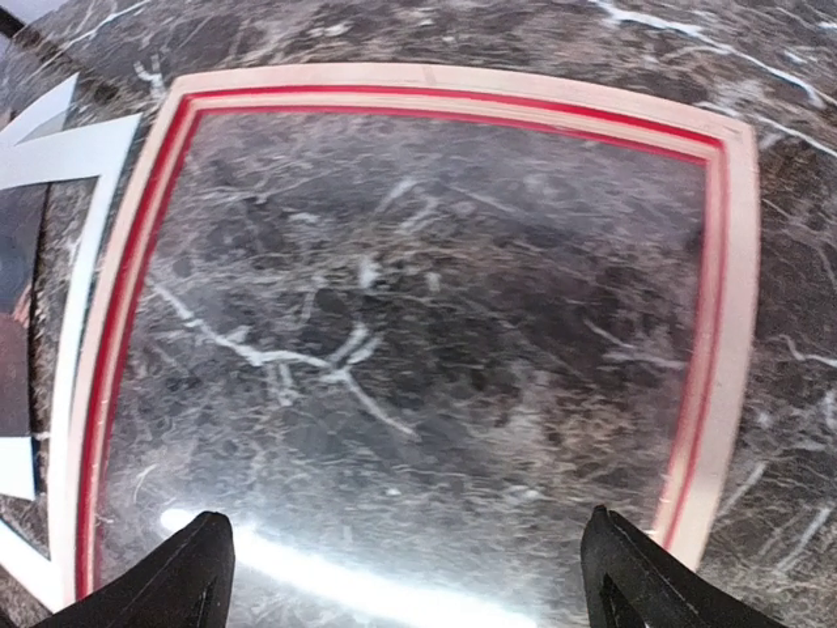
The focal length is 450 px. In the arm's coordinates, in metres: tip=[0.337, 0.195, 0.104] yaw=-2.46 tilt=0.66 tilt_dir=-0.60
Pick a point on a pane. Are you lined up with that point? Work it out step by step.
Pane: at (411, 339)
Where the gripper would land if it went straight down: (457, 475)
Offset right in the picture ≈ -0.020 m
Offset up in the picture ≈ 0.060 m
Picture right, in the arm's axes = (cos(yaw), sin(yaw)) = (cos(-2.46), sin(-2.46)) = (-0.777, -0.630)
Picture up, in the arm's axes = (-sin(yaw), cos(yaw)) = (0.630, -0.777)
Move = offset right × picture right + offset up × picture up = -0.020 × (-0.777, -0.630) + 0.060 × (0.630, -0.777) = (0.053, -0.034) m
Target = tip + move = (0.337, 0.195) + (0.053, -0.034) = (0.390, 0.161) m
Length of the move = √(0.053² + (-0.034)²) = 0.063 m
Lined up (within 0.02 m)? 0.063 ≥ 0.02, so no
